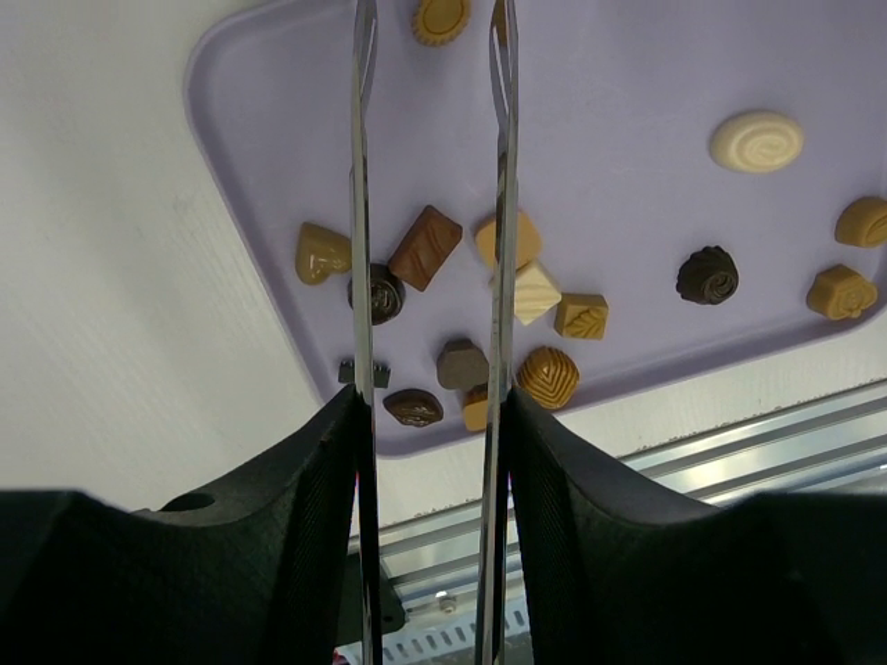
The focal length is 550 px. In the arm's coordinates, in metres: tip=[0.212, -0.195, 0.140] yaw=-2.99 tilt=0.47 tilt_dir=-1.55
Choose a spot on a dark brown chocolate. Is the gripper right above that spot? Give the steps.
Dark brown chocolate: pixel (433, 236)
Spot straight below the gripper: (418, 277)
Error right in the image ≈ 0.007 m
Error up in the image ≈ 0.019 m
Image right, in the arm's axes = (cos(yaw), sin(yaw)) = (cos(-2.99), sin(-2.99)) = (-0.989, -0.151)
Image up, in the arm's axes = (-sin(yaw), cos(yaw)) = (0.151, -0.989)
Move = error right · image right + error up · image up = 0.007 · (-0.989, -0.151) + 0.019 · (0.151, -0.989) = (-0.004, -0.020) m
New position = tip + move = (0.212, -0.195) + (-0.004, -0.020) = (0.208, -0.215) m
Length of the move = √((-0.004)² + (-0.020)²) = 0.02040 m
Lined up (within 0.02 m)? 0.02040 ≥ 0.02, so no
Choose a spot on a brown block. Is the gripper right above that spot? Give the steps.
Brown block: pixel (580, 319)
Spot straight below the gripper: (418, 277)
Error right in the image ≈ 0.079 m
Error up in the image ≈ -0.024 m
Image right, in the arm's axes = (cos(yaw), sin(yaw)) = (cos(-2.99), sin(-2.99)) = (-0.989, -0.151)
Image up, in the arm's axes = (-sin(yaw), cos(yaw)) = (0.151, -0.989)
Move = error right · image right + error up · image up = 0.079 · (-0.989, -0.151) + (-0.024) · (0.151, -0.989) = (-0.082, 0.012) m
New position = tip + move = (0.212, -0.195) + (-0.082, 0.012) = (0.130, -0.183) m
Length of the move = √((-0.082)² + 0.012²) = 0.083 m
Lined up (within 0.02 m)? 0.083 ≥ 0.02, so no
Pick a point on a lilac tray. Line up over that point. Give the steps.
Lilac tray: pixel (629, 83)
Spot straight below the gripper: (418, 277)
Error right in the image ≈ 0.094 m
Error up in the image ≈ 0.083 m
Image right, in the arm's axes = (cos(yaw), sin(yaw)) = (cos(-2.99), sin(-2.99)) = (-0.989, -0.151)
Image up, in the arm's axes = (-sin(yaw), cos(yaw)) = (0.151, -0.989)
Move = error right · image right + error up · image up = 0.094 · (-0.989, -0.151) + 0.083 · (0.151, -0.989) = (-0.080, -0.096) m
New position = tip + move = (0.212, -0.195) + (-0.080, -0.096) = (0.132, -0.291) m
Length of the move = √((-0.080)² + (-0.096)²) = 0.125 m
Lined up already (within 0.02 m)? 0.125 ≥ 0.02, so no
